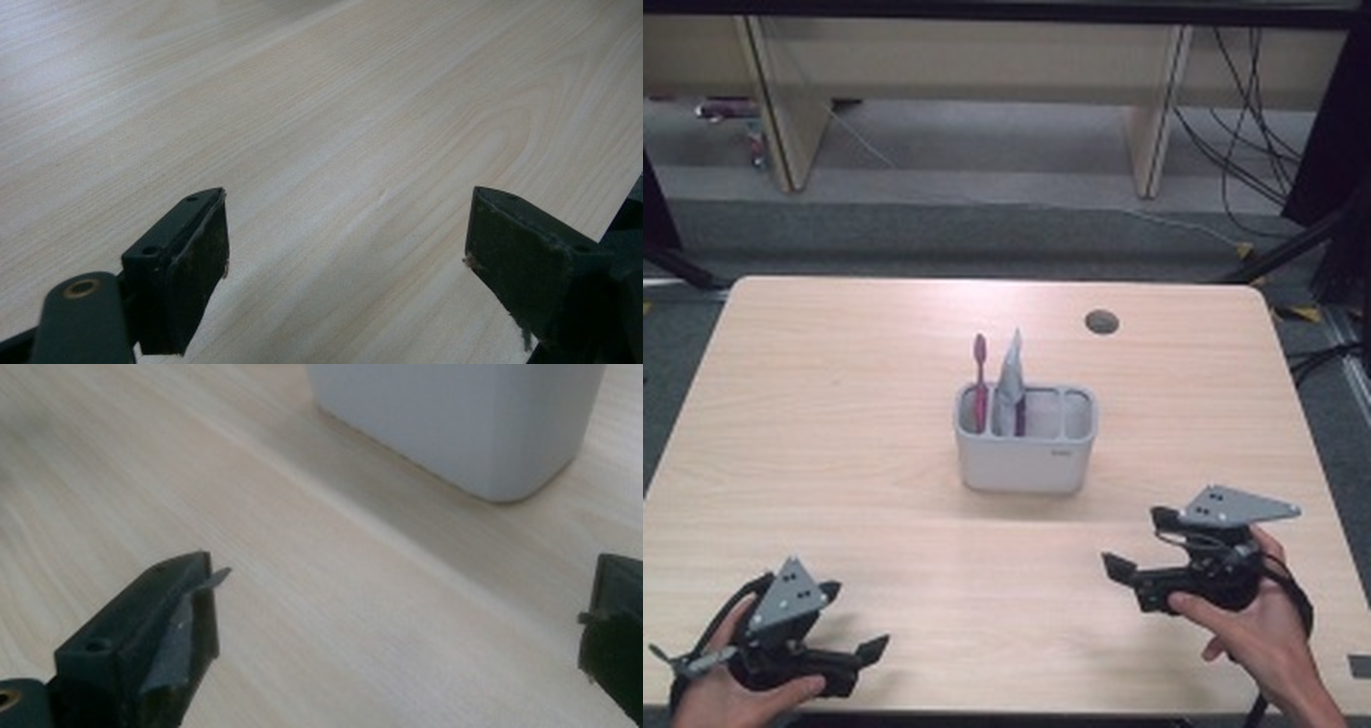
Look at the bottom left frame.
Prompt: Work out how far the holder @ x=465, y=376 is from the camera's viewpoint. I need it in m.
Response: About 0.173 metres.

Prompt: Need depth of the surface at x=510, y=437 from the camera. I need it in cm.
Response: About 18.3 centimetres.

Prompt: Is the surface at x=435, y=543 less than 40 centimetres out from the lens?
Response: Yes.

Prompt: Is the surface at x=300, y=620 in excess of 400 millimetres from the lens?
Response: No.

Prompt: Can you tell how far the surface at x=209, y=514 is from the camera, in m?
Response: About 0.250 metres.

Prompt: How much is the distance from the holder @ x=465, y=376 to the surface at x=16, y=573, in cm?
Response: About 23.0 centimetres.

